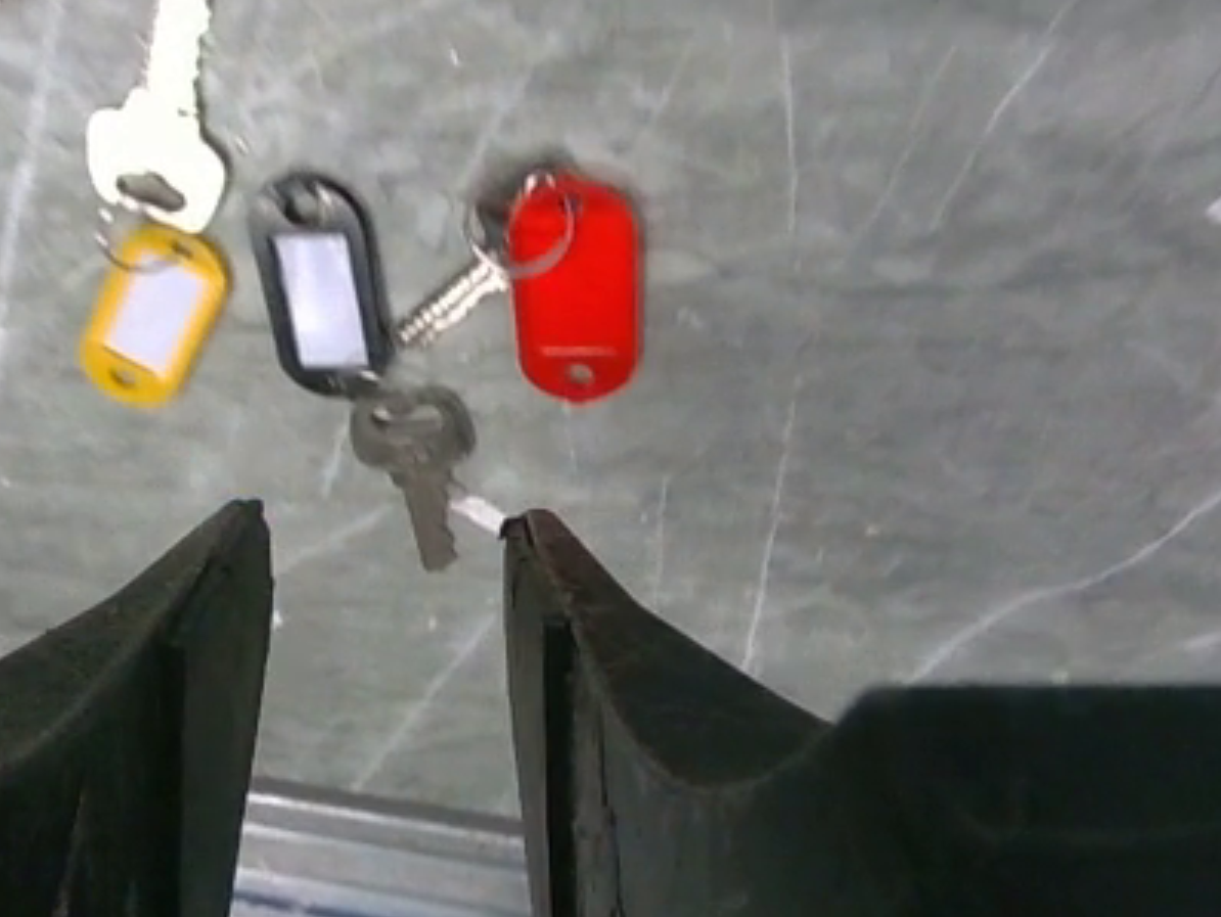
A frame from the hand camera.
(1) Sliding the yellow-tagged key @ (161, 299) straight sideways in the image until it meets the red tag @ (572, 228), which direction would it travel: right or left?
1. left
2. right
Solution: 2. right
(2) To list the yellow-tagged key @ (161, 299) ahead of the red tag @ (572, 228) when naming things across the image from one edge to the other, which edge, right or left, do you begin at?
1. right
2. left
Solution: 2. left
